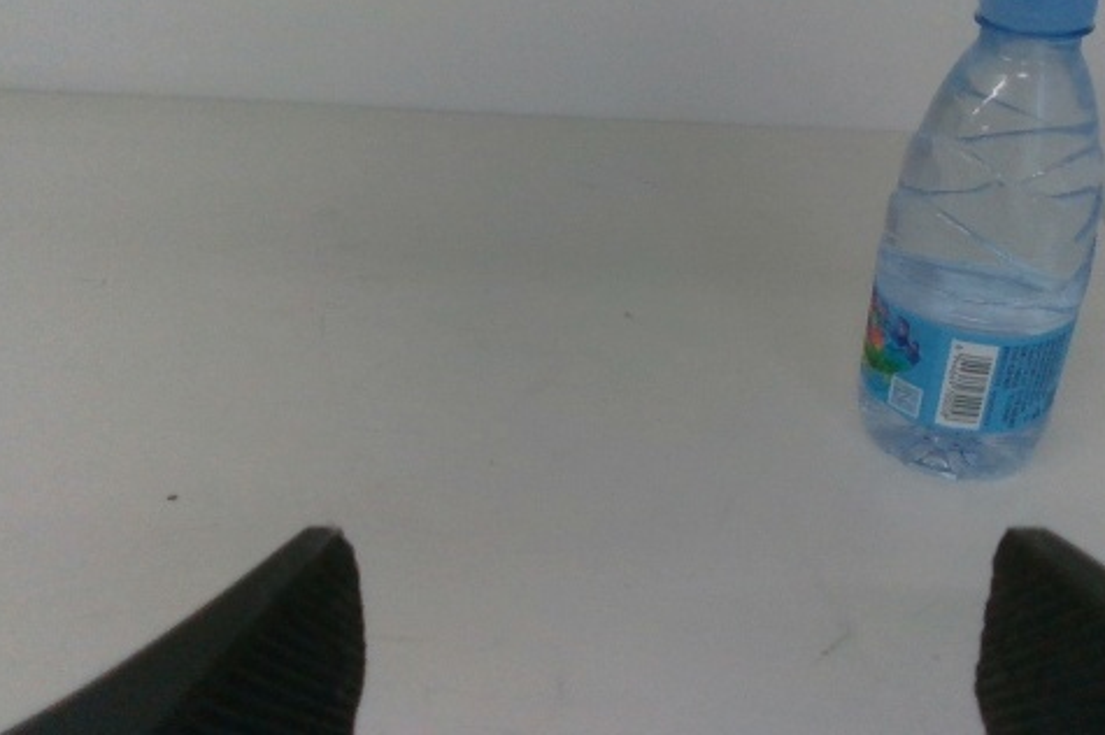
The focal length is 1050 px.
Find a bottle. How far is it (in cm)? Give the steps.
Location: (992, 210)
Endpoints: (895, 195), (1093, 236)
Apparent size = √((1093 − 895)² + (236 − 195)²) = 202 px
Physical size ≈ 5.9 cm
Distance from the camera = focal length × physical size / apparent size = 1050 × 5.9 / 202 = 30.7 cm
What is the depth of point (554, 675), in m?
0.291
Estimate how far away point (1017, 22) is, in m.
0.292
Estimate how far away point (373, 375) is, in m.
0.407
